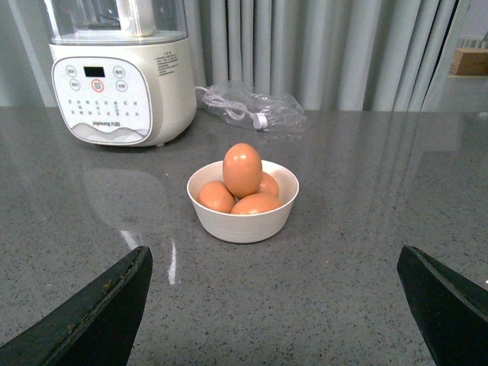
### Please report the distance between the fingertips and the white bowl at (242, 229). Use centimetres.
The white bowl at (242, 229) is 19.0 centimetres away.

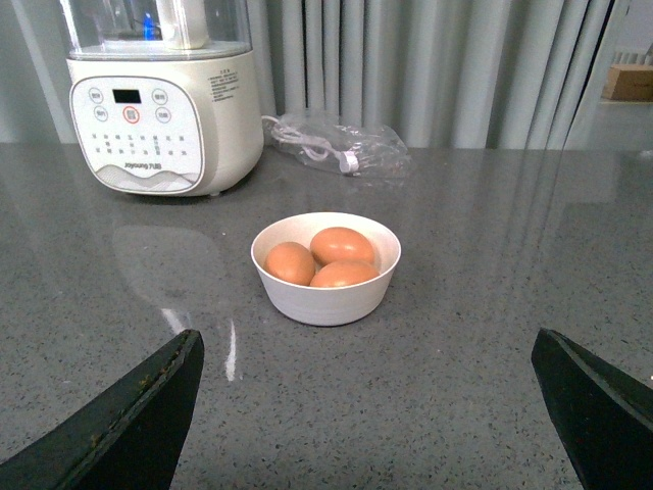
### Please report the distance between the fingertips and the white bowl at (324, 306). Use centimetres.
The white bowl at (324, 306) is 19.0 centimetres away.

